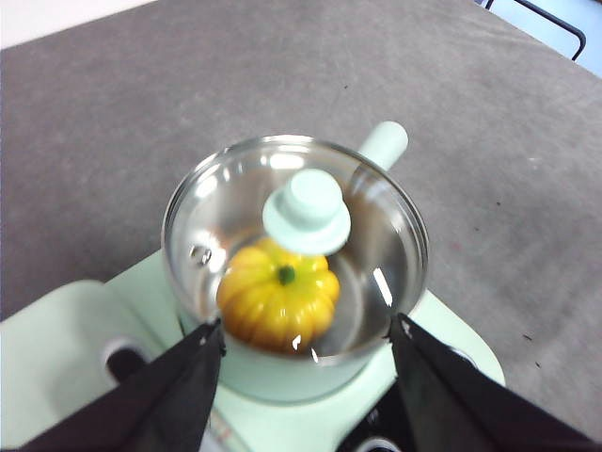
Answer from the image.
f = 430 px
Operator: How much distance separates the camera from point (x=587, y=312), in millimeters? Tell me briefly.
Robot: Estimated at 431 mm.
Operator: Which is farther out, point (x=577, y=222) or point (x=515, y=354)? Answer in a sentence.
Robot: It would be point (x=577, y=222).
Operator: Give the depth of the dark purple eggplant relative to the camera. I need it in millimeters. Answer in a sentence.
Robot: I don't see the dark purple eggplant anywhere in the frame.
